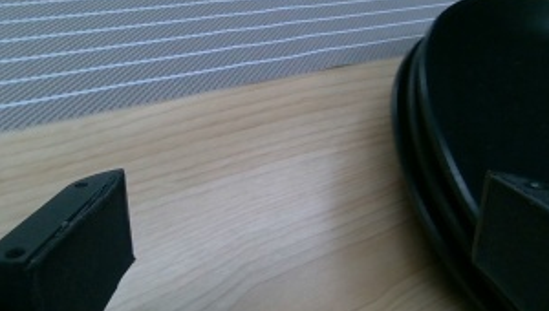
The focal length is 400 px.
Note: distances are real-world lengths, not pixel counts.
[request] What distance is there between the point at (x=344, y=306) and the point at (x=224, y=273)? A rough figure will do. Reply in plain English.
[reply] The direct distance between the point at (x=344, y=306) and the point at (x=224, y=273) works out to 45 millimeters.
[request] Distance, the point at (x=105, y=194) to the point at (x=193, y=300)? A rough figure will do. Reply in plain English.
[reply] The real-world distance between the point at (x=105, y=194) and the point at (x=193, y=300) is approximately 67 millimeters.
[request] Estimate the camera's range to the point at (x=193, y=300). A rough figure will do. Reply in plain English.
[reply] The distance from the camera to the point at (x=193, y=300) comes out to 132 millimeters.
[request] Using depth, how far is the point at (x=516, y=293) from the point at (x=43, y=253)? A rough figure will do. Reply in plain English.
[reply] The real-world distance between the point at (x=516, y=293) and the point at (x=43, y=253) is approximately 88 millimeters.
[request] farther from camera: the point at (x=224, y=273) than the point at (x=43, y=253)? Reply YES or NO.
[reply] YES
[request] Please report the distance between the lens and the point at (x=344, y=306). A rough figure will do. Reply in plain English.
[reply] The range from the camera to the point at (x=344, y=306) is 143 millimeters.
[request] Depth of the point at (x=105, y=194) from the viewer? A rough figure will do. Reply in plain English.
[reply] From where the picture was taken, the point at (x=105, y=194) is about 79 millimeters away.
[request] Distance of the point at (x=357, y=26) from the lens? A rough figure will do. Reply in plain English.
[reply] The point at (x=357, y=26) is at a depth of 244 millimeters.
